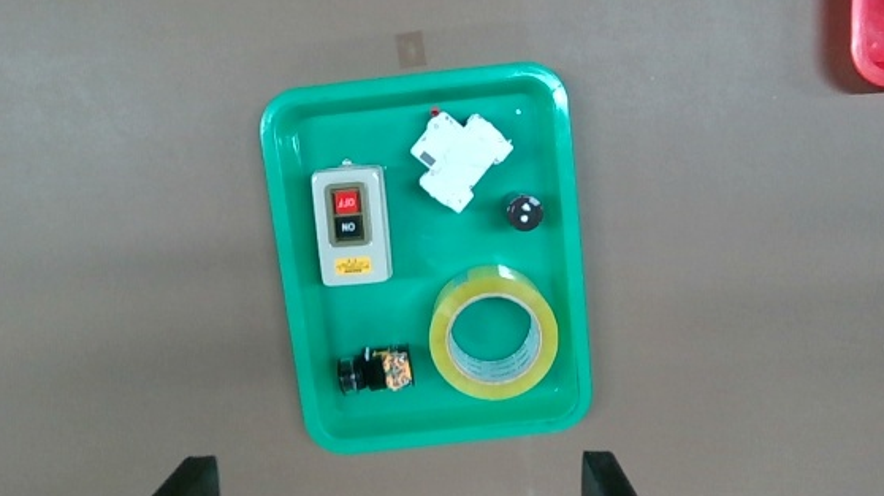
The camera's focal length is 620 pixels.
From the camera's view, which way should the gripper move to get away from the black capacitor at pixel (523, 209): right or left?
left

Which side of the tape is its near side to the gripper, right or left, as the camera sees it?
left

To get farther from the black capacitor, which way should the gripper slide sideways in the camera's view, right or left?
left

